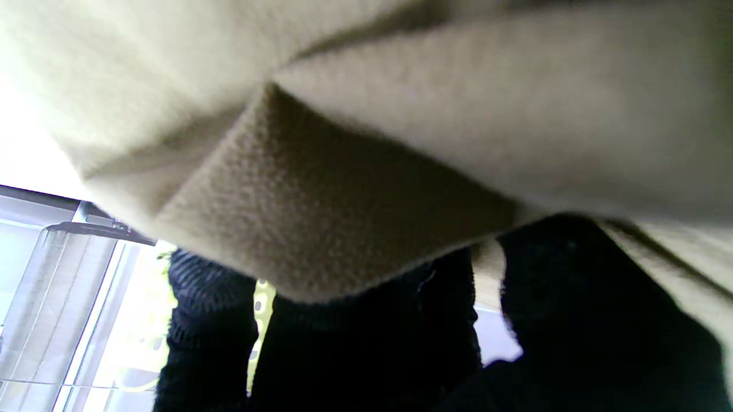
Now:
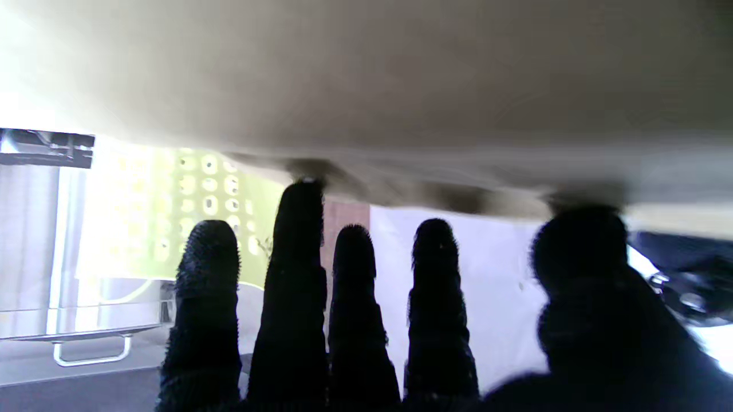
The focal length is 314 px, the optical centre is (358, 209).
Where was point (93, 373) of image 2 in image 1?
out of view
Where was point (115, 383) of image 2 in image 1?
out of view
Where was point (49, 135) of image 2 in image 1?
hidden
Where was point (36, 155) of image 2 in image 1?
[100, 226]
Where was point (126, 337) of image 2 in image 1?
out of view
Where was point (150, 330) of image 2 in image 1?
out of view
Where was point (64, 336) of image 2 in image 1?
out of view
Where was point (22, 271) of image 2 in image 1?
[51, 340]
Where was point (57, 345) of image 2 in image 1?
out of view
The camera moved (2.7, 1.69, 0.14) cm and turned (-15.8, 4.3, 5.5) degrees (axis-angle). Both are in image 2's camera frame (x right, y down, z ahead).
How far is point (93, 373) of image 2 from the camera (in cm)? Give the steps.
Same point in image 1: out of view, so can't triangulate
Depth by eye ≈ 42.2 cm
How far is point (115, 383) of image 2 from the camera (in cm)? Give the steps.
Same point in image 1: out of view, so can't triangulate
Depth by eye ≈ 43.1 cm
